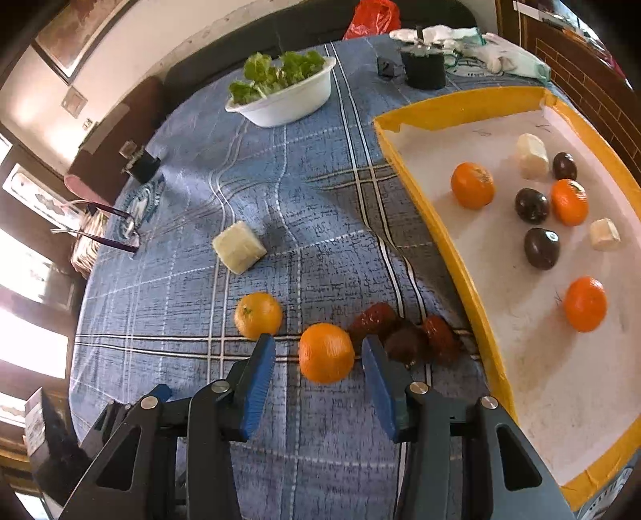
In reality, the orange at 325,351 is 0.032 m wide.
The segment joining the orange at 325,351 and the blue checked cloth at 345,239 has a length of 0.076 m.
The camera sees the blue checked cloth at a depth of 0.165 m.
